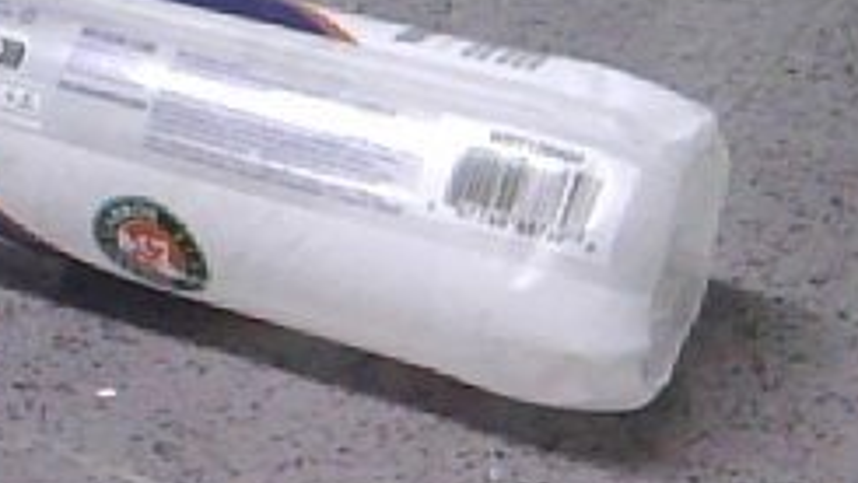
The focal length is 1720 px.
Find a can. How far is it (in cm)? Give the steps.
Pixel: (274, 162)
Endpoints: (209, 303), (297, 4)
Span in the image = sqrt((297 - 209)**2 + (303 - 4)**2) = 312 px
Physical span ~ 7.0 cm
Distance = focal length * physical span / span in the image = 1720 * 7.0 / 312 = 38.6 cm
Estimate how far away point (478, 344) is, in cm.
36.9
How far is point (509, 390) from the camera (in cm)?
37.7
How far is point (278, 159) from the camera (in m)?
0.371
